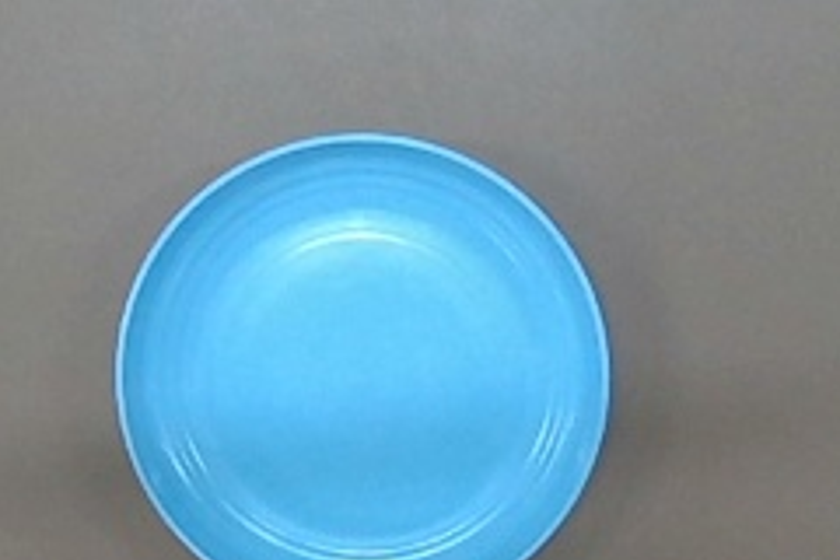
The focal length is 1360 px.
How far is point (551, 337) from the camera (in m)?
0.55
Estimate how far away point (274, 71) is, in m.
0.54
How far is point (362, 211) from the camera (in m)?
0.55
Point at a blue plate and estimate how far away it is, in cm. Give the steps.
Location: (365, 376)
Opposite edges: (189, 203), (537, 551)
Size in the image = √((537 - 189)² + (551 - 203)²) = 492 px
Actual size ≈ 19.9 cm
Distance = focal length · actual size / size in the image = 1360 · 19.9 / 492 = 55.0 cm
